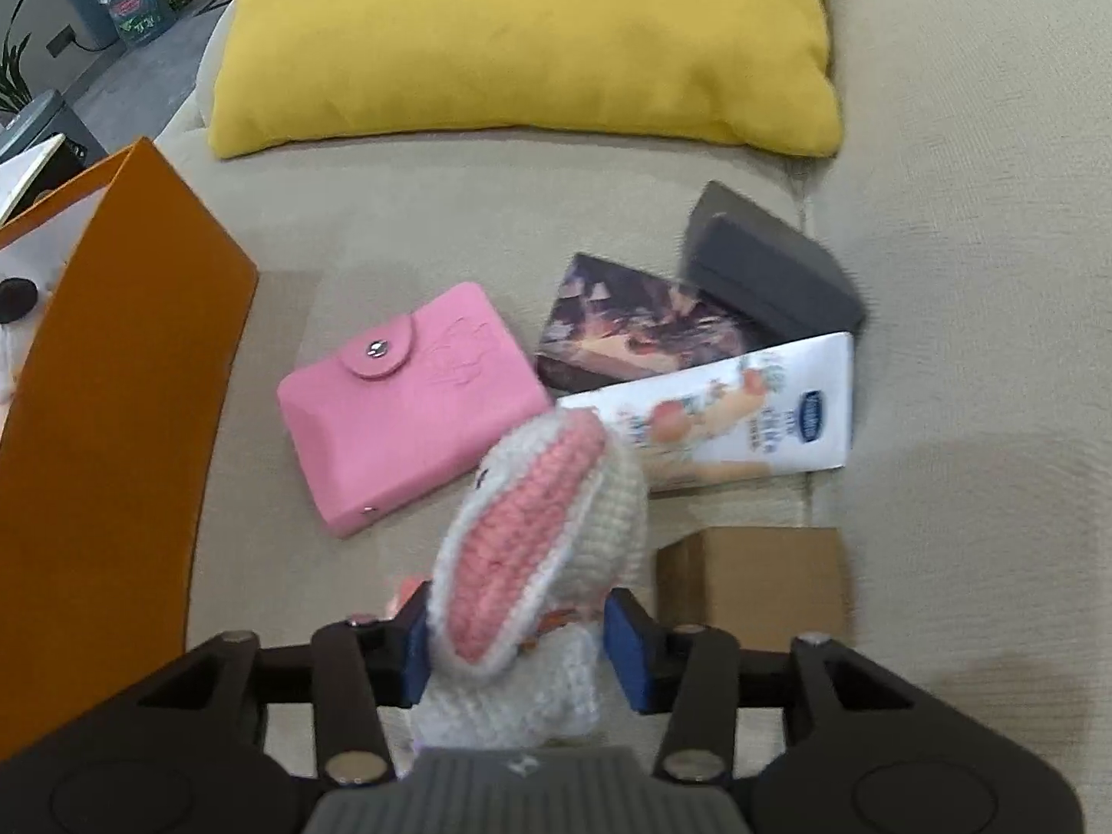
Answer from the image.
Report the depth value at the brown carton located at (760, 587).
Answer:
17.6 centimeters
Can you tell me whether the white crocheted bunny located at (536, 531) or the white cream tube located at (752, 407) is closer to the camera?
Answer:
The white crocheted bunny
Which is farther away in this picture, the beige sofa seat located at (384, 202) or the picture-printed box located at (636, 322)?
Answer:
The beige sofa seat
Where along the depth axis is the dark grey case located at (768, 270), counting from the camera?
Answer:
20.6 centimeters
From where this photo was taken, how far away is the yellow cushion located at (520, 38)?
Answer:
24.5 centimeters
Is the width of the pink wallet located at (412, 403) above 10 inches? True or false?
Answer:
False
